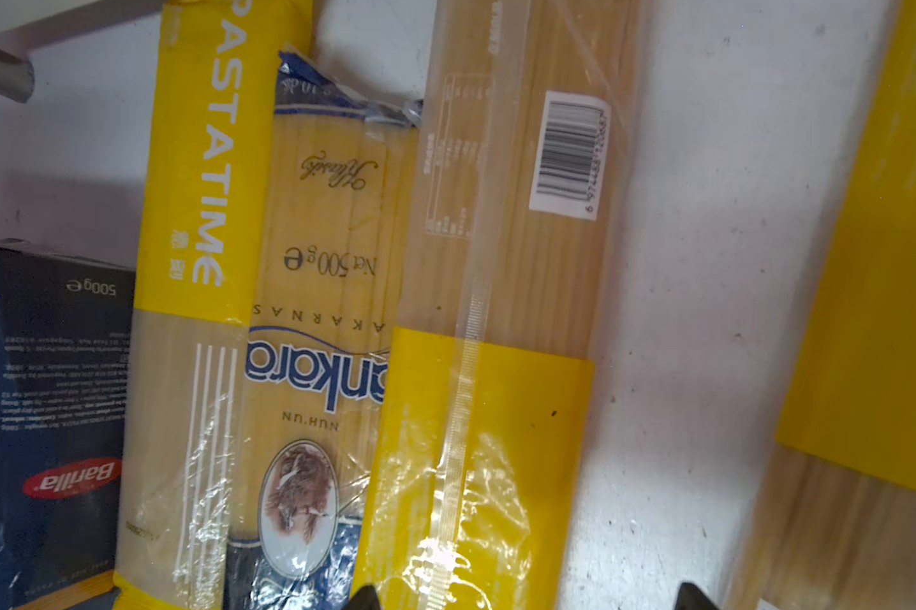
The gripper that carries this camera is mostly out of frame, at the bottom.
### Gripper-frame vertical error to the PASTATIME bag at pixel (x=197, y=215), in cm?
up by 5.6 cm

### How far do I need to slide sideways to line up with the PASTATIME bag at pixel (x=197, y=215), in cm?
left by 14.8 cm

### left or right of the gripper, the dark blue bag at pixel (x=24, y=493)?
left

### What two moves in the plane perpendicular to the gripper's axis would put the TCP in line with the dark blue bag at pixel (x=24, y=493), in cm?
left by 22.3 cm; down by 4.9 cm

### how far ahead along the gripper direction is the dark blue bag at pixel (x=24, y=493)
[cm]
8.9 cm

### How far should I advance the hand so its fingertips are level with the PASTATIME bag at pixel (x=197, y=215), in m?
0.148 m

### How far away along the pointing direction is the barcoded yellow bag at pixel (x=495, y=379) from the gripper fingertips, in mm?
75 mm

